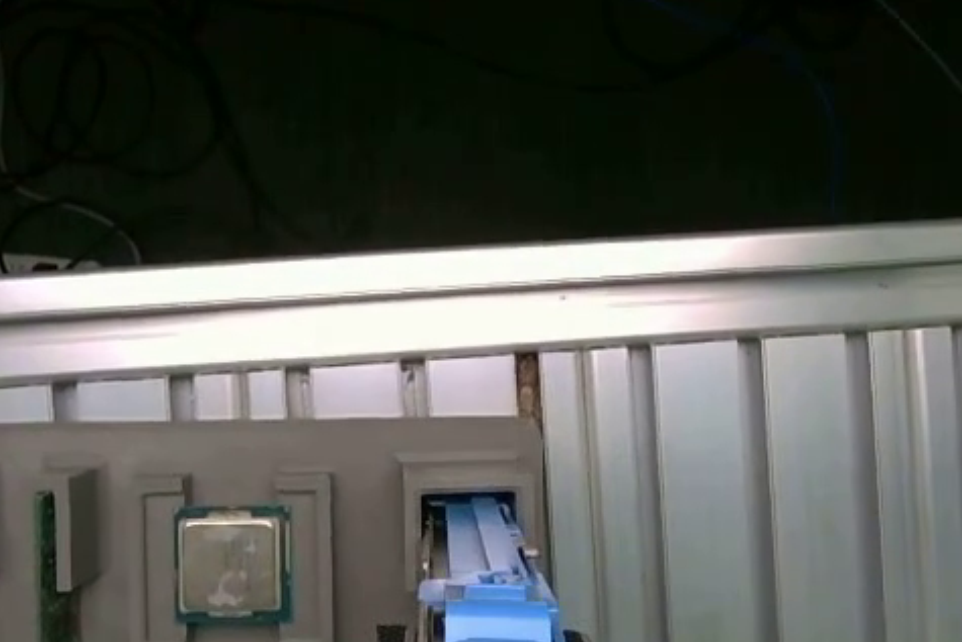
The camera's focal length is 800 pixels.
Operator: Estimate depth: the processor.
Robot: Roughly 255mm
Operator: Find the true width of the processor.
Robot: Roughly 37mm
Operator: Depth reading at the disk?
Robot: Roughly 124mm
